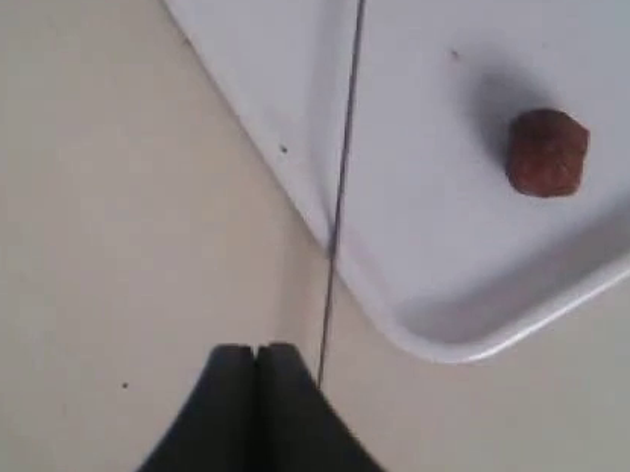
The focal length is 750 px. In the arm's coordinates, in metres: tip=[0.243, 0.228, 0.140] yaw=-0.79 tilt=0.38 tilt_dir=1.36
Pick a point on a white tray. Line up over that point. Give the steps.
White tray: pixel (589, 8)
Going straight down, the gripper lands at: (334, 273)
Offset right in the image ≈ 0.082 m
Offset up in the image ≈ 0.093 m
Image right, in the arm's axes = (cos(yaw), sin(yaw)) = (cos(-0.79), sin(-0.79)) = (0.704, -0.710)
Image up, in the arm's axes = (-sin(yaw), cos(yaw)) = (0.710, 0.704)
Move = offset right × image right + offset up × image up = 0.082 × (0.704, -0.710) + 0.093 × (0.710, 0.704) = (0.124, 0.007) m
Goal = tip + move = (0.243, 0.228) + (0.124, 0.007) = (0.367, 0.235) m
Length of the move = √(0.124² + 0.007²) = 0.124 m
Lined up before moving (within 0.02 m)? 0.124 ≥ 0.02, so no
